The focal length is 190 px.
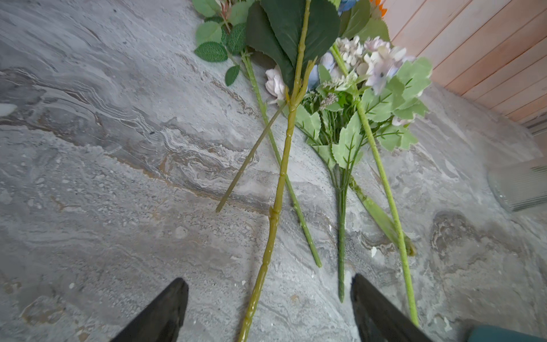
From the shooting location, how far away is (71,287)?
0.137 meters

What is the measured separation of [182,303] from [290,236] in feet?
0.426

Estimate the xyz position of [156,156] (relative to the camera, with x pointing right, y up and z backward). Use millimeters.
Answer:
(-109, 18, -187)

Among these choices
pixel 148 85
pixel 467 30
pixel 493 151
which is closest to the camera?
pixel 148 85

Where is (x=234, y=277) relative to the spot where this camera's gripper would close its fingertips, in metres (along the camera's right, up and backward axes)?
(-0.029, -0.034, -0.079)

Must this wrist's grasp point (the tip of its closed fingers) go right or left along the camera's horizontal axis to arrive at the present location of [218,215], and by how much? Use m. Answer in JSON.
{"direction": "left", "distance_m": 0.047}

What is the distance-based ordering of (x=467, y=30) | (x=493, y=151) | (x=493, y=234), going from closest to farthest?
(x=493, y=234)
(x=467, y=30)
(x=493, y=151)

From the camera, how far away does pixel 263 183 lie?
8.40 inches

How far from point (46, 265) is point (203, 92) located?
7.80 inches

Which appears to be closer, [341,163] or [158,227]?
[158,227]

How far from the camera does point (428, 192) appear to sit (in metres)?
0.300

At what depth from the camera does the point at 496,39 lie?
1.307ft

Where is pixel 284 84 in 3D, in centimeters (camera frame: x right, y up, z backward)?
(2.0, 10.2, -22.8)

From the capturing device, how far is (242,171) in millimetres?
204

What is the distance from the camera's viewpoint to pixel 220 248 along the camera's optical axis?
0.581 ft

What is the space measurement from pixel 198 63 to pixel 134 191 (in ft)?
0.542

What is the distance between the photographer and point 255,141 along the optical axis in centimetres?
22.9

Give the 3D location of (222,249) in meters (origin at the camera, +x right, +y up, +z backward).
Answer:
(-0.042, -0.063, -0.178)

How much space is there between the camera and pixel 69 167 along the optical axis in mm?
161

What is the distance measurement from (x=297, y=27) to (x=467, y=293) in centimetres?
39.1

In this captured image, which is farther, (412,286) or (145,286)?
(412,286)

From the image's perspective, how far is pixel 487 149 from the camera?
414mm

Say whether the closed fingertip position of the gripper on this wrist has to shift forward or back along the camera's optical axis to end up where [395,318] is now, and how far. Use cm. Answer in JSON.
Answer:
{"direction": "back", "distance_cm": 2.9}

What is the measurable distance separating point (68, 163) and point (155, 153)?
0.215 ft

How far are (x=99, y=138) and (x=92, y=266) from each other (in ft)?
0.341

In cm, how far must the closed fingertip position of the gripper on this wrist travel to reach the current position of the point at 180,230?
11.0

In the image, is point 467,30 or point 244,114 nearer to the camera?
point 244,114
